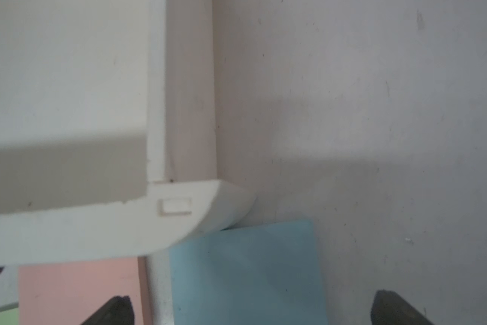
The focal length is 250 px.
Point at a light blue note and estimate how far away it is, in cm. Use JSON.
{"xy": [246, 274], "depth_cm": 13.0}
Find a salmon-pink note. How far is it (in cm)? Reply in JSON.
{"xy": [79, 298], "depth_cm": 14.2}
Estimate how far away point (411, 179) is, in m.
0.126
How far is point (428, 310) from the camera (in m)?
0.115
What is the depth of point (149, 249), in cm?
6.5
